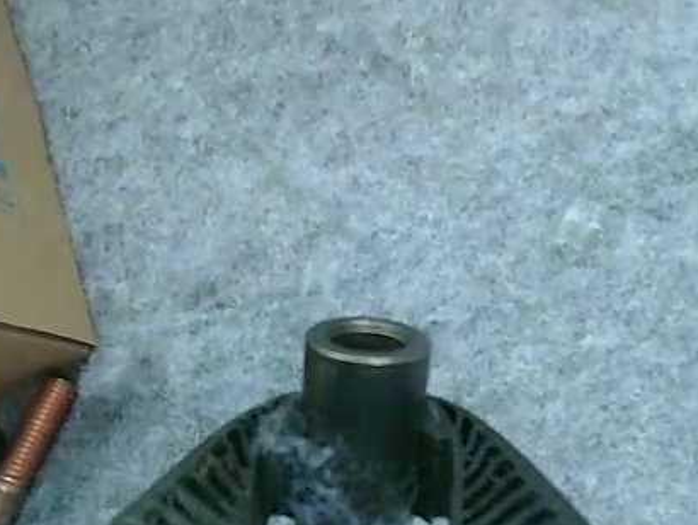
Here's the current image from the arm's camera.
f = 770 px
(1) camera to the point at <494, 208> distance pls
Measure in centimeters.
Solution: 18.7 cm.
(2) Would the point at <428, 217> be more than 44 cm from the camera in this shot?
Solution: No.
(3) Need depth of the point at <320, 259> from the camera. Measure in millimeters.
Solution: 198 mm.
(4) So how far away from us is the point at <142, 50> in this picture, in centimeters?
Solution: 23.1 cm.
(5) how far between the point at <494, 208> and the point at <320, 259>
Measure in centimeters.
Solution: 4.6 cm.
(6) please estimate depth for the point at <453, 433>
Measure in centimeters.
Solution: 11.2 cm.
